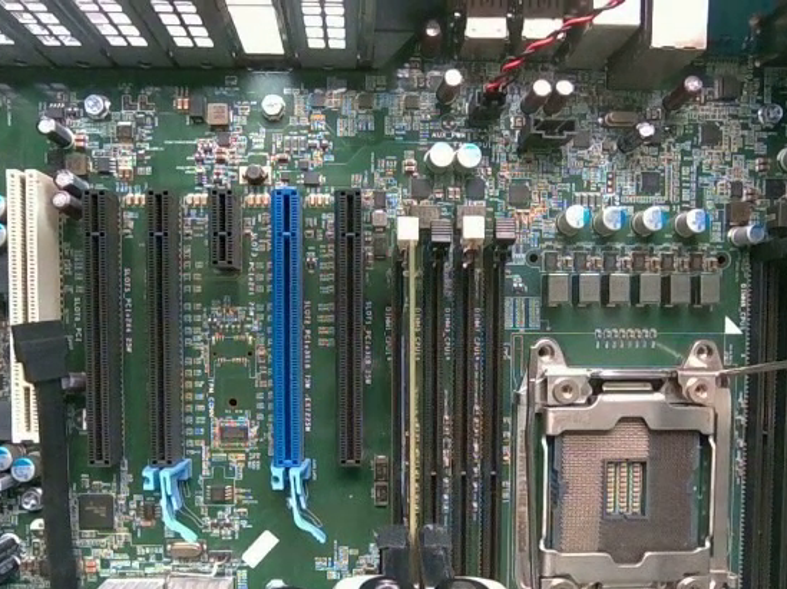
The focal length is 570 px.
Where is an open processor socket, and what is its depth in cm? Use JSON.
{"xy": [628, 480], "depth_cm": 19.5}
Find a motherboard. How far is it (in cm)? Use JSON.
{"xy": [245, 288], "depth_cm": 19.1}
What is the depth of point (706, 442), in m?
0.196
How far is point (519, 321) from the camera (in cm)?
19.4
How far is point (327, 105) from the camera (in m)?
0.189
